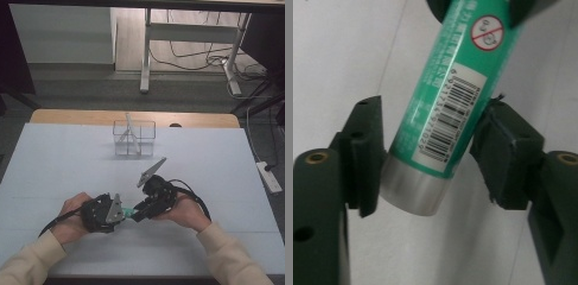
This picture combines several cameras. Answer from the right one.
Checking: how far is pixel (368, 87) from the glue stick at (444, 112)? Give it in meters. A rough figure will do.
0.09 m.
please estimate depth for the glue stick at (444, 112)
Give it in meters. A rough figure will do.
0.08 m.
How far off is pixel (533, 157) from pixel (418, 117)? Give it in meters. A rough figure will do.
0.03 m.
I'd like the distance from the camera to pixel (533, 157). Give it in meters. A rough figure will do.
0.07 m.
